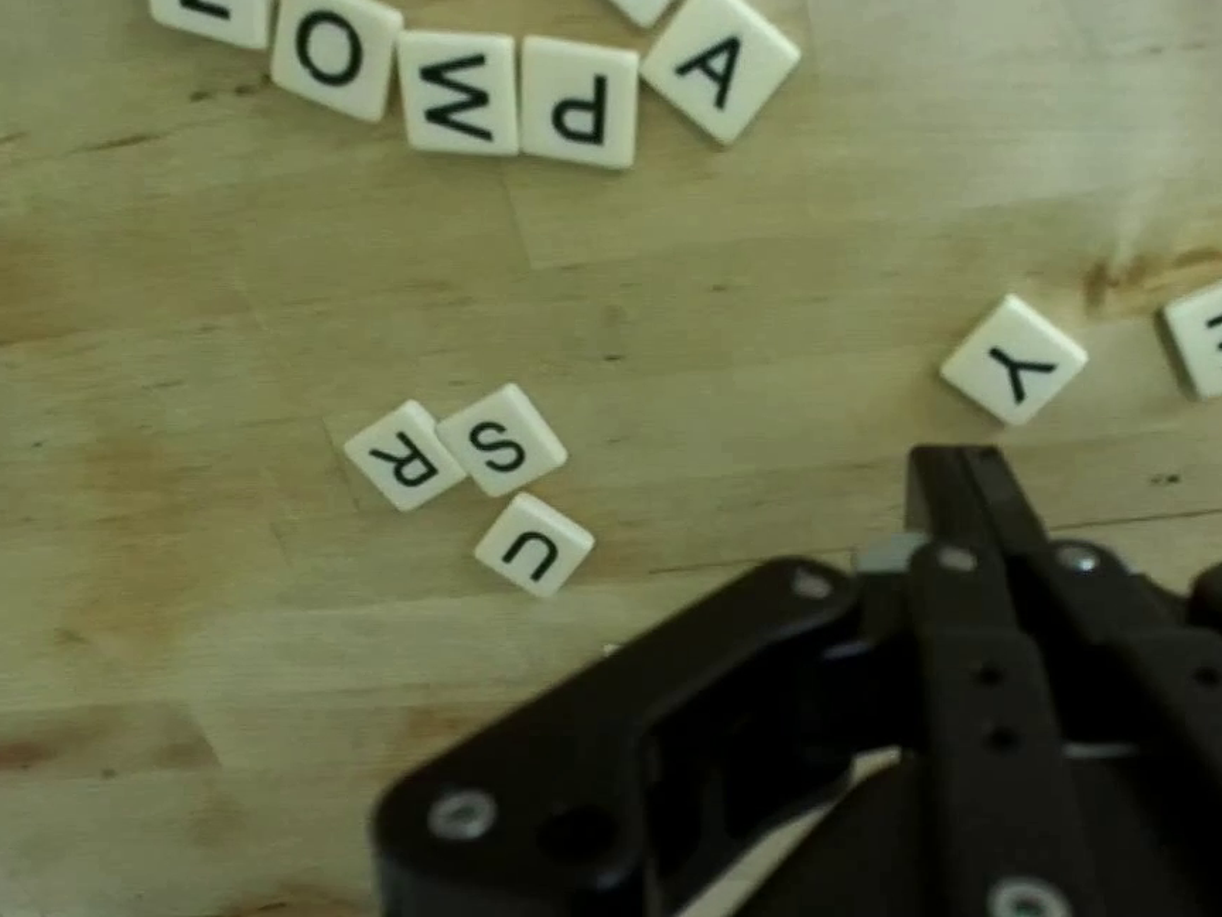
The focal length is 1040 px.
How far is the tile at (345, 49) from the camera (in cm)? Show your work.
True span ≈ 1.9 cm
Edges: (277, 24), (391, 67)
Span in pixels = √((391 − 277)² + (67 − 24)²) = 122 px
Distance = focal length × true span ÷ span in pixels = 1040 × 1.9 ÷ 122 = 16.2 cm
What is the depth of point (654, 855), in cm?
9.5
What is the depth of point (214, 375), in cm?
20.3
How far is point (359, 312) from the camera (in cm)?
19.4
